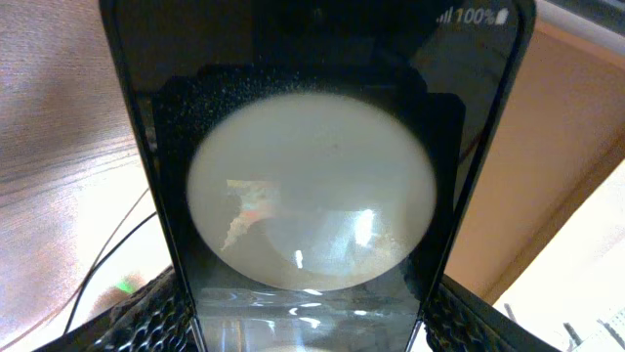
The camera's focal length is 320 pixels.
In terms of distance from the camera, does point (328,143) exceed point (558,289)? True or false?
false

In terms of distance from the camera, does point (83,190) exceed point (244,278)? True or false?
true

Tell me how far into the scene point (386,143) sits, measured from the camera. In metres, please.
0.067 meters

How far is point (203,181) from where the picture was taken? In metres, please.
0.071 meters

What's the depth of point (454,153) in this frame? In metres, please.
0.067 meters

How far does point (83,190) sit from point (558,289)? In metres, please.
3.421 meters

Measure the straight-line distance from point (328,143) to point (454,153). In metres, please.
0.027 meters

